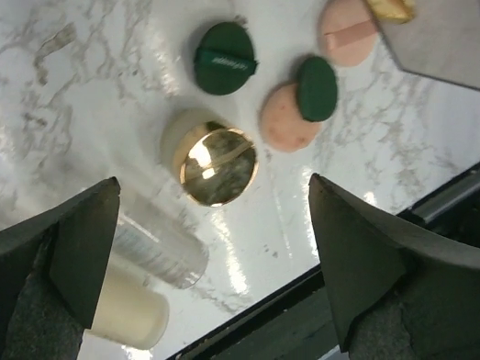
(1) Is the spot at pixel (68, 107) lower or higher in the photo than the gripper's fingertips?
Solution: higher
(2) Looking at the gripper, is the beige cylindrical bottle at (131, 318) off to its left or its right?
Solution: left
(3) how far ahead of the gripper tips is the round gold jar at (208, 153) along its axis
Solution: around 58 millimeters
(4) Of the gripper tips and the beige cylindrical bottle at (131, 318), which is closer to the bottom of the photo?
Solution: the beige cylindrical bottle at (131, 318)
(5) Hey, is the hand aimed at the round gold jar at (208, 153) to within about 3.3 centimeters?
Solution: no
